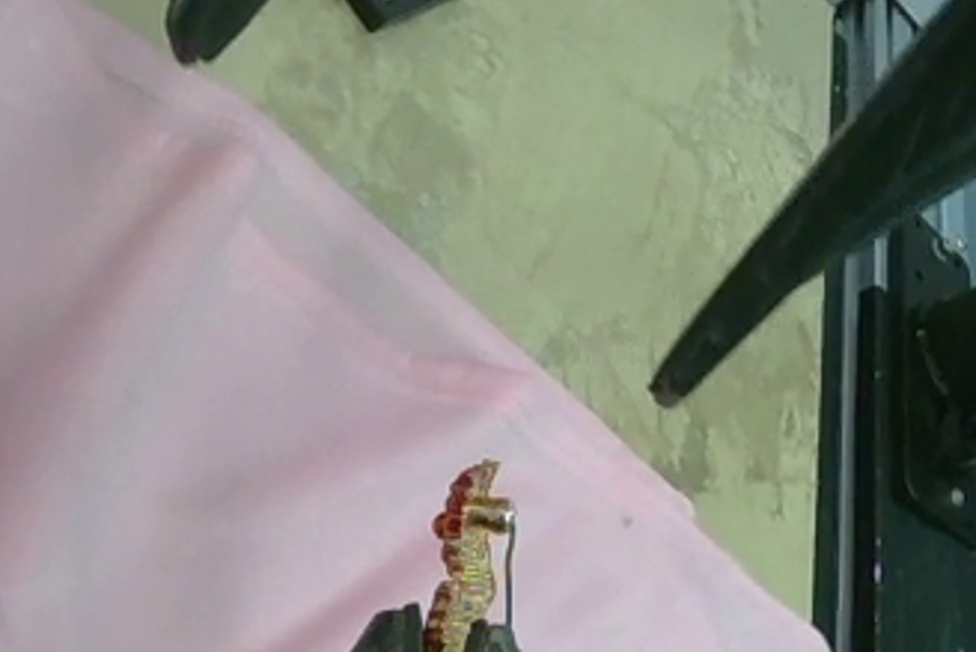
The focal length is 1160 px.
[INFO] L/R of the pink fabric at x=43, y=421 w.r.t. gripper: left
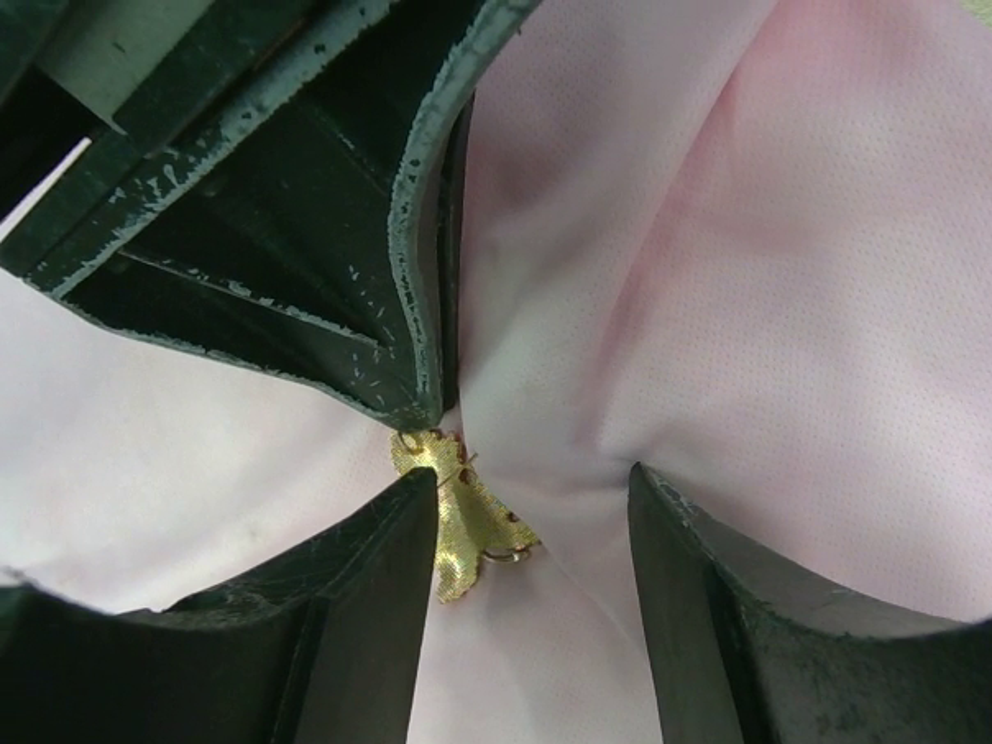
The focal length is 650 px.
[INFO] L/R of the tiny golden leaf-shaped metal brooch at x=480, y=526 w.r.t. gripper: left
